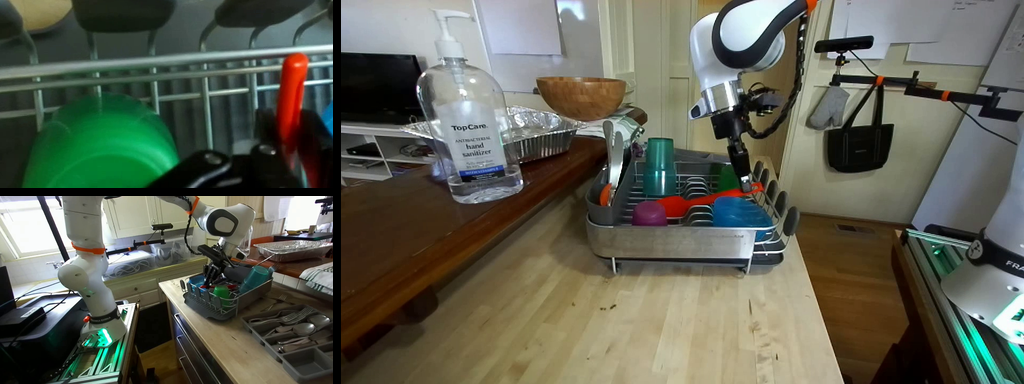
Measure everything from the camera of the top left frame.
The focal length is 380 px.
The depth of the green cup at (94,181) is 13.9 cm.
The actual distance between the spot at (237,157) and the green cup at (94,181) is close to 5.1 cm.
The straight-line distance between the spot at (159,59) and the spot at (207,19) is 11.7 cm.
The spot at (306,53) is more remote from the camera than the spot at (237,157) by 3.1 cm.
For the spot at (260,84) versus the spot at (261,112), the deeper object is the spot at (260,84).
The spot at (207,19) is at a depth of 25.7 cm.
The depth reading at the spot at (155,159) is 14.3 cm.
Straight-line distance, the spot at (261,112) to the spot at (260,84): 10.4 cm.
